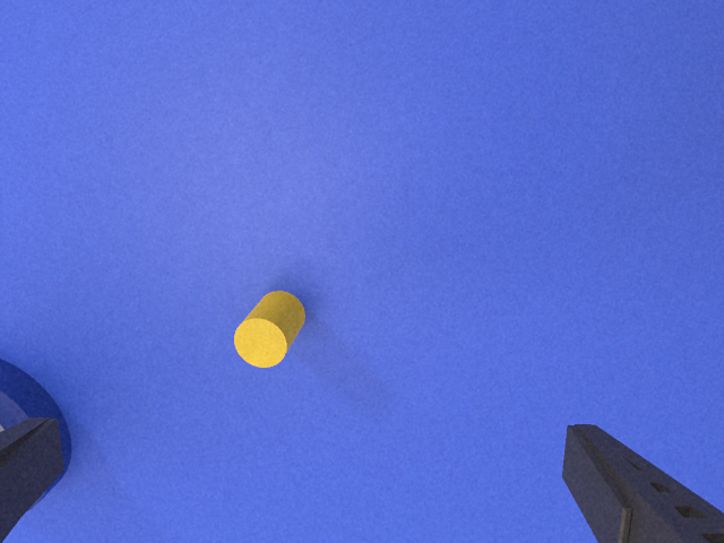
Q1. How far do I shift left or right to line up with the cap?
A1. 2.7cm left

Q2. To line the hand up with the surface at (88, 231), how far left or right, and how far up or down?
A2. 11.3cm left and 2.4cm up

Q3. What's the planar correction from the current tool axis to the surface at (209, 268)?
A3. 5.8cm left and 0.8cm up

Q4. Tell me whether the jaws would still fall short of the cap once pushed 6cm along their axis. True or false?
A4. true

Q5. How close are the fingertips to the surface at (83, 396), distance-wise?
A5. about 20.7cm

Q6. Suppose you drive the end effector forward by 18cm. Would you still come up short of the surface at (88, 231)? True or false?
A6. false

